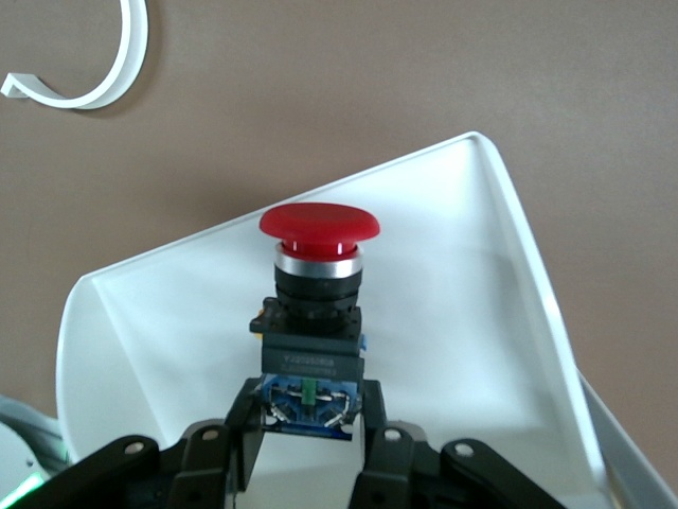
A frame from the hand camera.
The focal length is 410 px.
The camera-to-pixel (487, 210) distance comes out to 22.1 cm.
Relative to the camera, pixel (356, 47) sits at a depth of 33.6 cm.
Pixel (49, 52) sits 39.3 cm from the camera.
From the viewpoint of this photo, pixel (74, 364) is 25.1 cm away.
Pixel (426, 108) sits 33.6 cm from the camera.
